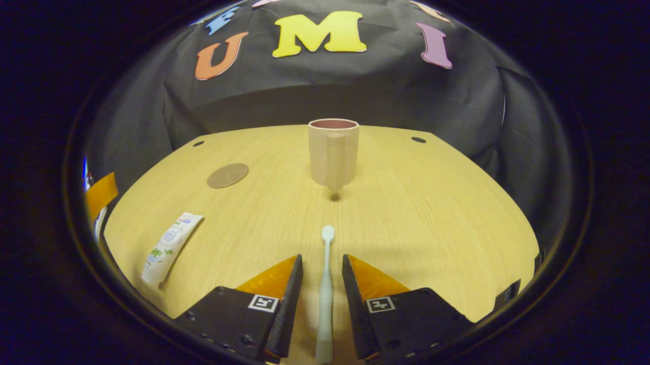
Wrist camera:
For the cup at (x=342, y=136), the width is 0.071 m.
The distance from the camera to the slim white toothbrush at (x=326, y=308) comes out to 0.103 m.
